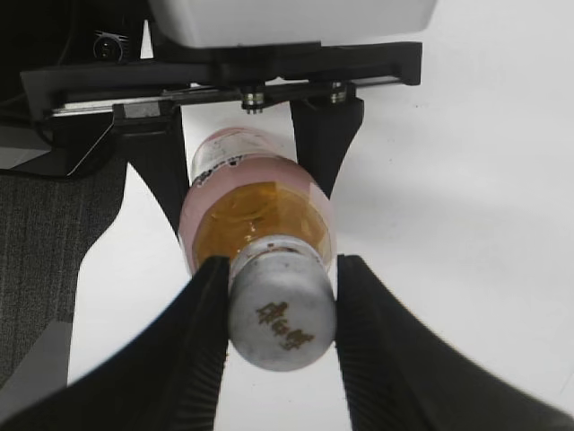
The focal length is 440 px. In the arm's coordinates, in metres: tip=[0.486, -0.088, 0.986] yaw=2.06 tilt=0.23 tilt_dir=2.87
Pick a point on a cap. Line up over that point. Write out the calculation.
Cap: at (281, 312)
Going straight down, the gripper lands at: (284, 291)
Gap right in the image ≈ -0.003 m
Gap up in the image ≈ -0.002 m
Image right, in the arm's axes = (cos(yaw), sin(yaw)) = (cos(2.06), sin(2.06)) = (-0.470, 0.883)
Image up, in the arm's axes = (-sin(yaw), cos(yaw)) = (-0.883, -0.470)
Move = gap right × image right + gap up × image up = -0.003 × (-0.470, 0.883) + (-0.002) × (-0.883, -0.470) = (0.003, -0.002) m
Target = tip + move = (0.486, -0.088) + (0.003, -0.002) = (0.489, -0.090) m
Distance to move = √(0.003² + (-0.002)²) = 0.004 m
Already lined up (within 0.02 m)? 0.004 < 0.02, so yes
